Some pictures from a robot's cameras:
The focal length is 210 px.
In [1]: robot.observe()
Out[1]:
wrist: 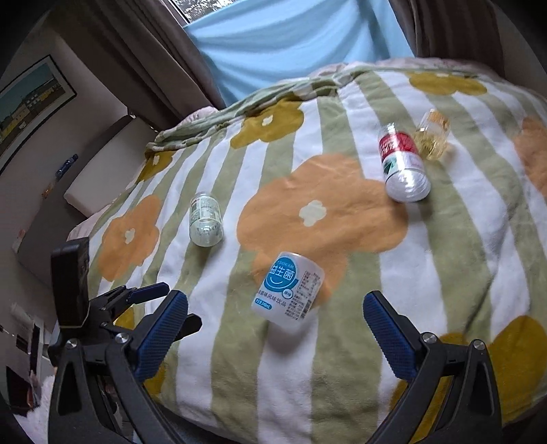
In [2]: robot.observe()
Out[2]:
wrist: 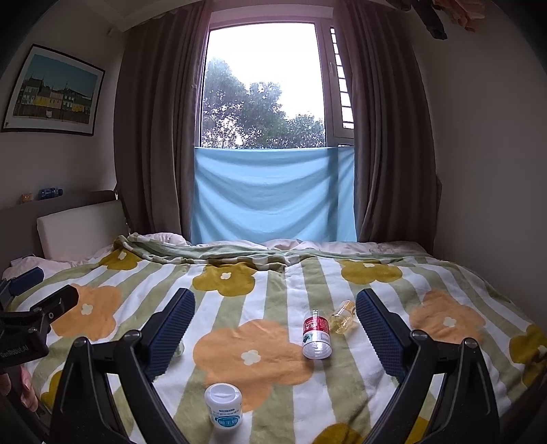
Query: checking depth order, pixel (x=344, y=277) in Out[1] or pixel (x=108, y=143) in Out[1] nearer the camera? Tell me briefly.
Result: That would be pixel (x=344, y=277) in Out[1].
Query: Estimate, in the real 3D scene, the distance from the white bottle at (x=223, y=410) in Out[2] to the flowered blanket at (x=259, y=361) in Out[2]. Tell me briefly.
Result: Around 7.2 in.
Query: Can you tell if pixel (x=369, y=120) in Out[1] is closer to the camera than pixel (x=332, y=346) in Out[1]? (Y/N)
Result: N
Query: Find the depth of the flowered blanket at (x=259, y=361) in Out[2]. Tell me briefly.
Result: About 15.9 in.
